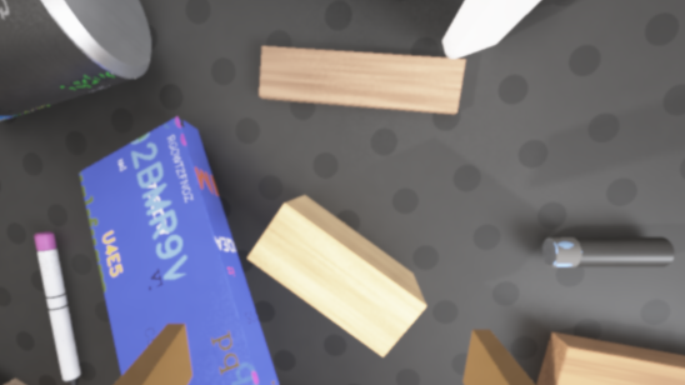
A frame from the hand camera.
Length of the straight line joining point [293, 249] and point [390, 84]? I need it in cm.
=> 9.3 cm
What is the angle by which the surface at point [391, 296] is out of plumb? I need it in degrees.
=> 90°
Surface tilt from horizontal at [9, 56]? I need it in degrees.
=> 48°
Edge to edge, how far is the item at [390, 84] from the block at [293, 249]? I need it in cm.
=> 4.8 cm
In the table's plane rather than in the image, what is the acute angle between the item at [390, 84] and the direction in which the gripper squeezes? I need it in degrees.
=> 5°
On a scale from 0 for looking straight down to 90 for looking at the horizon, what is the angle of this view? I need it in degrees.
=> 6°
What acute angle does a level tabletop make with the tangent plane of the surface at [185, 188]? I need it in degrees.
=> 20°
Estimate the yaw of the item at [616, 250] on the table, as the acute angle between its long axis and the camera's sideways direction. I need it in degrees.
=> 2°
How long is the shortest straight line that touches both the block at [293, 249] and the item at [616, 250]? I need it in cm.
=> 6.5 cm
